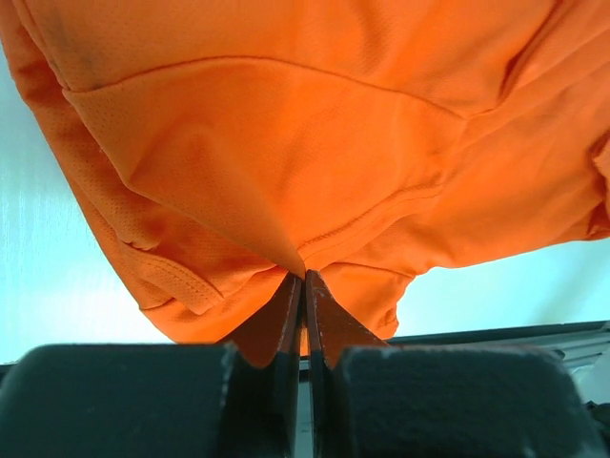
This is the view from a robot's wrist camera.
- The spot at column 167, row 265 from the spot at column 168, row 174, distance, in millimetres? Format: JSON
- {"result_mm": 40}
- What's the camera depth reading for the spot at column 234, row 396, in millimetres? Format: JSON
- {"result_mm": 36}
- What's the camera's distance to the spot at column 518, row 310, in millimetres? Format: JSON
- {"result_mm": 397}
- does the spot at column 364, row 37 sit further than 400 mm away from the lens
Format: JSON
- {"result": false}
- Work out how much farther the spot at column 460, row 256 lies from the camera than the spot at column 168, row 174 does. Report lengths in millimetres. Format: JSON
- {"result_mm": 120}
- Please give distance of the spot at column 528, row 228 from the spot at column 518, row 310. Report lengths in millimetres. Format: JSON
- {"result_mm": 150}
